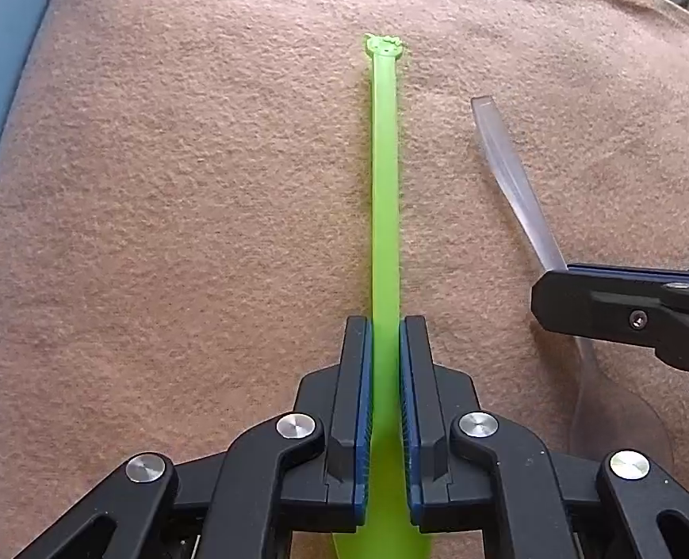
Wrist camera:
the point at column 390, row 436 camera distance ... 110 mm.
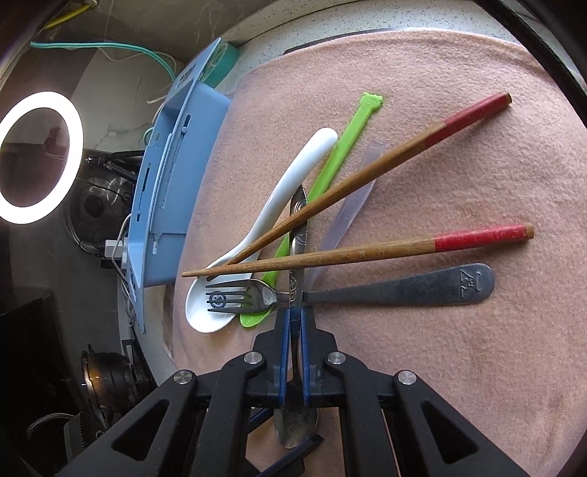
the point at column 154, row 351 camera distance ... 445 mm.
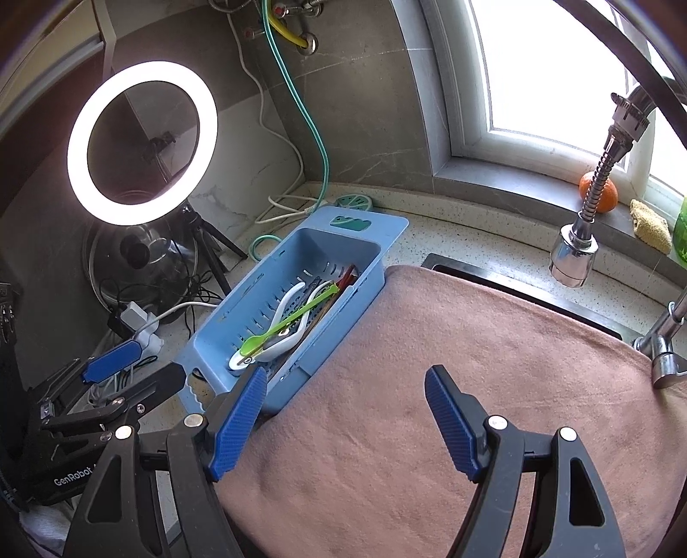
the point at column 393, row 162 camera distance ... 453 mm.
